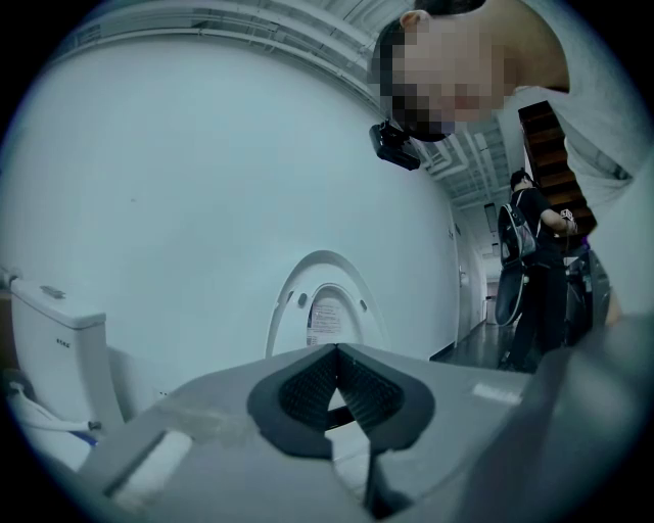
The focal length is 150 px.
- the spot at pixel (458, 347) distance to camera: 1.58 meters.
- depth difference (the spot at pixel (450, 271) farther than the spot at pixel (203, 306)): 1.20 meters.
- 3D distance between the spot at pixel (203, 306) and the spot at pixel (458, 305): 2.46 meters.
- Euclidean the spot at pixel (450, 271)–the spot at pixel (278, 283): 1.91 meters.
